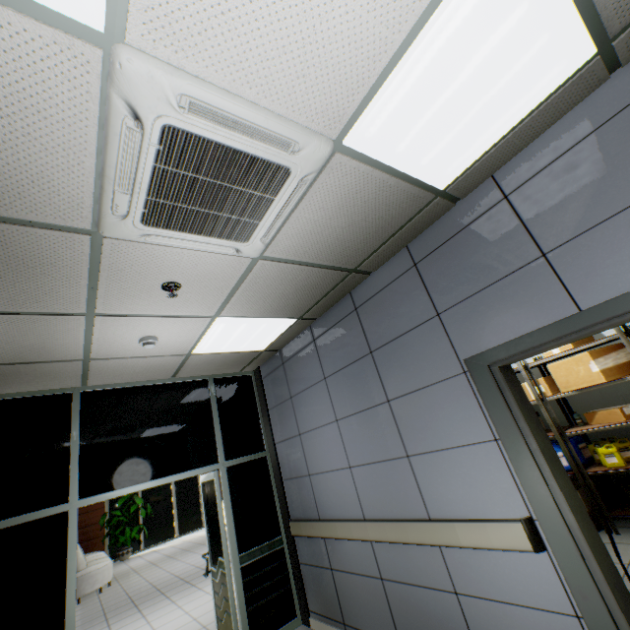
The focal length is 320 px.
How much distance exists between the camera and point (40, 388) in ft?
11.6

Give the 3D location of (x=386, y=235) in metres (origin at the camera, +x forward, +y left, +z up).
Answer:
(2.59, -0.59, 0.65)

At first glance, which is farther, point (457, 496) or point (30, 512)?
point (30, 512)

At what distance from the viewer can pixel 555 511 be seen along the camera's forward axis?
1879 mm

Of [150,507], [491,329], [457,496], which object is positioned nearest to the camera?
[491,329]

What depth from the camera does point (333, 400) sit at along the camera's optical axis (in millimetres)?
3574

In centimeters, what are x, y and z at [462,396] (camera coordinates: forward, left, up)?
(238, -111, -61)

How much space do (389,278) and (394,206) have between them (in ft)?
2.74

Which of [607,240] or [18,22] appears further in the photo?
[607,240]

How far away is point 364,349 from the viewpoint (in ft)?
10.5

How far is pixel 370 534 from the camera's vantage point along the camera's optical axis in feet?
9.85

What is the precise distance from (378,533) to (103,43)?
3723 mm

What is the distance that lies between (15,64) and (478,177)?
97.1 inches

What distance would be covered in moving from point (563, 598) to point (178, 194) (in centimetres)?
317

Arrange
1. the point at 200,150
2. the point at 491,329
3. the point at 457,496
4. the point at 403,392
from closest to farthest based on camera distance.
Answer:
the point at 200,150, the point at 491,329, the point at 457,496, the point at 403,392

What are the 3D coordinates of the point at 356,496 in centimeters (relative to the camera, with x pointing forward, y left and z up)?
(324, -43, -187)

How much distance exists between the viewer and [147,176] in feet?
4.89

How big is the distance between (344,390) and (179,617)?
5191mm

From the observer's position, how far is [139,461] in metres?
3.80

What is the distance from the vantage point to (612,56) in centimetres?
165

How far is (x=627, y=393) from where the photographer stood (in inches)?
171

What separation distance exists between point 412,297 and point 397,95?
5.25 feet

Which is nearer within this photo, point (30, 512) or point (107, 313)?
point (107, 313)
